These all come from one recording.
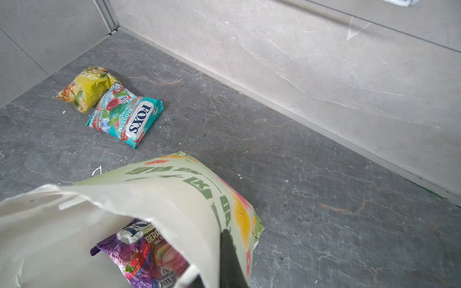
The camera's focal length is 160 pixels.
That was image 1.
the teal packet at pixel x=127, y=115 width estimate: 5.5 inches
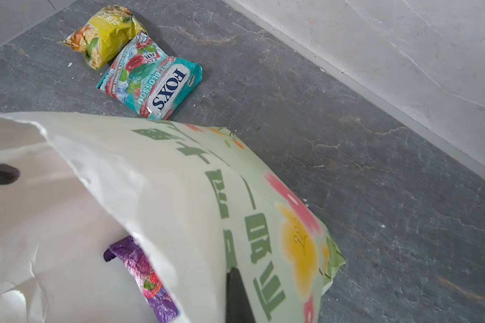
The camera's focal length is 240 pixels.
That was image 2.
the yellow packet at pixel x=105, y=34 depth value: 16.4 inches
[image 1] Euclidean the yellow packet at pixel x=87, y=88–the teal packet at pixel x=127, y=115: 4.9 inches
